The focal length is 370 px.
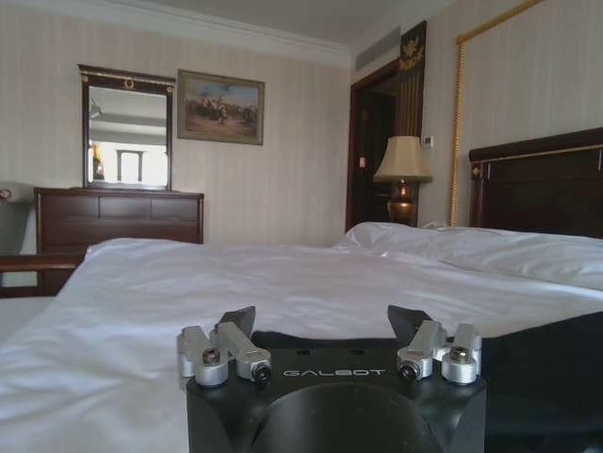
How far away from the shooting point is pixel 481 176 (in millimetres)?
2288

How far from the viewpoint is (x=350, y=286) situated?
0.793 m

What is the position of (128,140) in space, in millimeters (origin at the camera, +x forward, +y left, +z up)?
(3152, 1491, 779)

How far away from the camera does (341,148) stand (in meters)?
3.977

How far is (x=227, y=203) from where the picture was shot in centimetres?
355.3

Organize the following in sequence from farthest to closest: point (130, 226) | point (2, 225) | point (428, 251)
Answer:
point (130, 226), point (2, 225), point (428, 251)

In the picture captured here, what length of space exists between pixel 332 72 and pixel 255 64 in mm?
820

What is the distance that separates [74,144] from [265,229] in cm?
178.4

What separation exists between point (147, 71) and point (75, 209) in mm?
1384

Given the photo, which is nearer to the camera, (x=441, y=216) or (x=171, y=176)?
(x=441, y=216)

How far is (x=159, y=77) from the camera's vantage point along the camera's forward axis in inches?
125.69

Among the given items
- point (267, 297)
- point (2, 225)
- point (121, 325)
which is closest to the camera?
point (121, 325)

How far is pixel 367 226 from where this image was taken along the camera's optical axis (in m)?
1.792

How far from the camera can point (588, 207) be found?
1.754 metres

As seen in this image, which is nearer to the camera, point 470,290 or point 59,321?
point 59,321

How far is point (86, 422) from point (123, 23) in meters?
3.672

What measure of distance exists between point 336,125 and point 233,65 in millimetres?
1192

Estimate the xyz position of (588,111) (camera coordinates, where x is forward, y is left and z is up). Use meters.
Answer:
(1.795, -1.381, 0.582)

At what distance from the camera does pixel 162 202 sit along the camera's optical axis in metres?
2.890

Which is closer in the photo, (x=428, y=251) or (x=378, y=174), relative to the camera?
(x=428, y=251)

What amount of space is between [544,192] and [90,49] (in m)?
3.462

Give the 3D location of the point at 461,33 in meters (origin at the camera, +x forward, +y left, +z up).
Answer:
(2.539, -1.081, 1.360)

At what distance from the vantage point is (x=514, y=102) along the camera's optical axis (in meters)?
2.156
